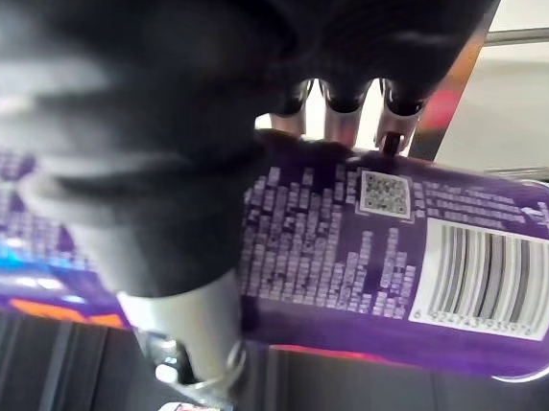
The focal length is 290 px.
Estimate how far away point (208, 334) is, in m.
0.071
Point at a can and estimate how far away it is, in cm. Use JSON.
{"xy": [396, 260], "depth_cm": 9.0}
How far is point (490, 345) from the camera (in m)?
0.095
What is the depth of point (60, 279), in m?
0.086
